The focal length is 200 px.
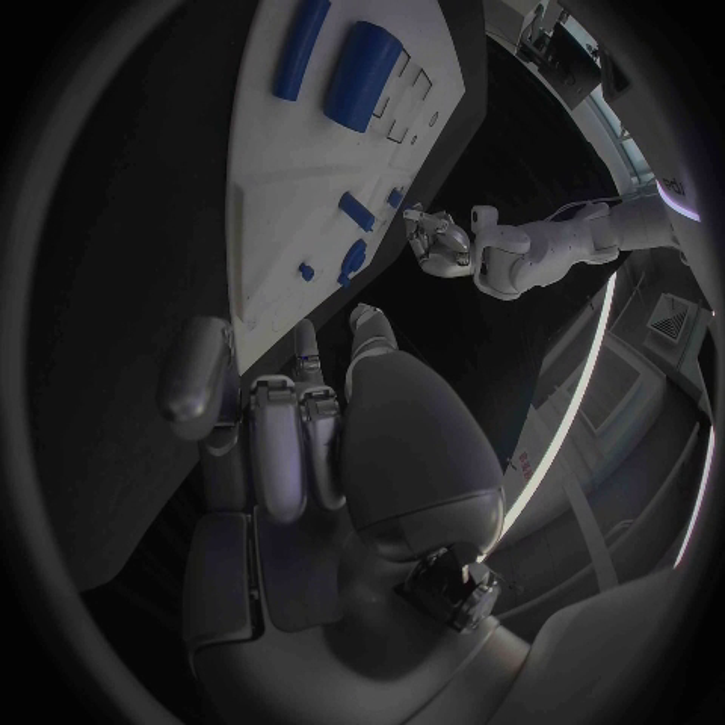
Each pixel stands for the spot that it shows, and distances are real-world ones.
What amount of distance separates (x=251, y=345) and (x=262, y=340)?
0.020 metres

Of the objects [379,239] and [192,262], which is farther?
[379,239]

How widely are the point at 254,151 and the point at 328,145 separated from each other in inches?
2.80

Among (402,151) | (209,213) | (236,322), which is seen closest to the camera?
(209,213)

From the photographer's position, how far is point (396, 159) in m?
0.222

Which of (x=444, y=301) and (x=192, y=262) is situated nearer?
(x=192, y=262)

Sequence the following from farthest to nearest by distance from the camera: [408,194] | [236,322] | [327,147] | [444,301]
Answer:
[444,301]
[408,194]
[236,322]
[327,147]

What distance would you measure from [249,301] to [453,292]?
2.840ft

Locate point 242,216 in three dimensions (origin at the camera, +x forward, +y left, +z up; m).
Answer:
(0.097, 0.068, 0.069)

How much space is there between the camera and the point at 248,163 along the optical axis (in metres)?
0.086

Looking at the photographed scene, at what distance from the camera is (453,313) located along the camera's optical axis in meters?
0.831

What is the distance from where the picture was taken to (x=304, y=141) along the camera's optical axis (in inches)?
4.20

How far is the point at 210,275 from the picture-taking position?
121 mm

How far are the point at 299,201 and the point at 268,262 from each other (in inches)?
1.80

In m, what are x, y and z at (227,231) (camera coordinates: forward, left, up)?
(0.109, 0.088, 0.070)

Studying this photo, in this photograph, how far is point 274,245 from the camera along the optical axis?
0.141 metres

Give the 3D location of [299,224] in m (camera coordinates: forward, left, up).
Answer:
(0.151, 0.048, 0.092)

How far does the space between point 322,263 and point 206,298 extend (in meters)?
0.153

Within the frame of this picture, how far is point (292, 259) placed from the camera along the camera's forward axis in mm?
175

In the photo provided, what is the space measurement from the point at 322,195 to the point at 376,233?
250 mm

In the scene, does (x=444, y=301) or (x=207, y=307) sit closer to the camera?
(x=207, y=307)

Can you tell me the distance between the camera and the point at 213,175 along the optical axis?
7.7 cm

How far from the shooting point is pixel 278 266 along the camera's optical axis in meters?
0.164
